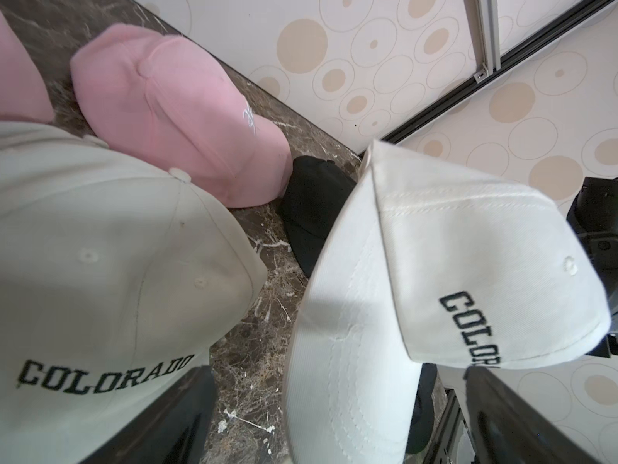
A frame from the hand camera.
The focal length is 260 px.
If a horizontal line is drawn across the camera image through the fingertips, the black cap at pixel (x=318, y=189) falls above it.
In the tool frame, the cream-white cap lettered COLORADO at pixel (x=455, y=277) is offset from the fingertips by 57 millimeters right, 12 millimeters up and 40 millimeters forward.
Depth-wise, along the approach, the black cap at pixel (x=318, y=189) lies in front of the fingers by 335 millimeters.
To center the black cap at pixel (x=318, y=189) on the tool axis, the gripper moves 30 millimeters left and 44 millimeters down.
